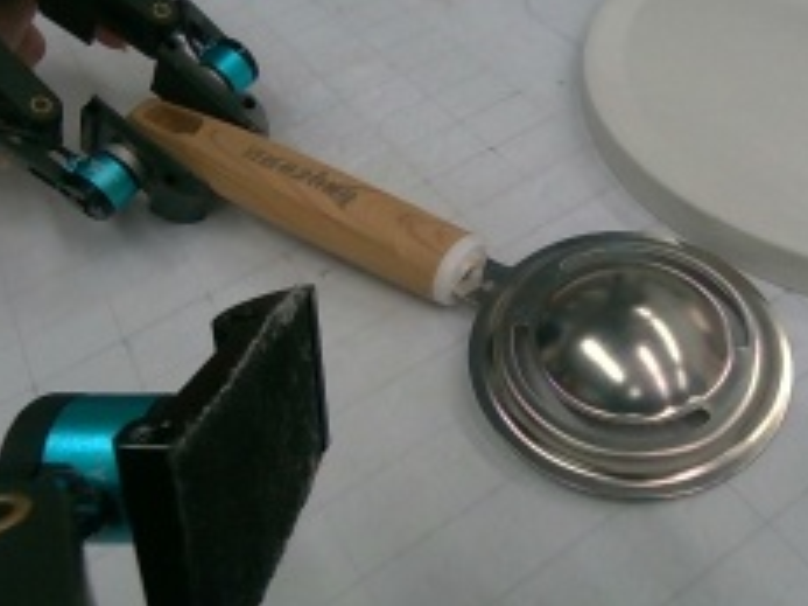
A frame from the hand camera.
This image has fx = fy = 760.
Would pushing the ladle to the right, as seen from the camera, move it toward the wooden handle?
No.

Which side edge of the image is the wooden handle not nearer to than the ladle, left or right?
Right.

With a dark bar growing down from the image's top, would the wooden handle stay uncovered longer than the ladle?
No.

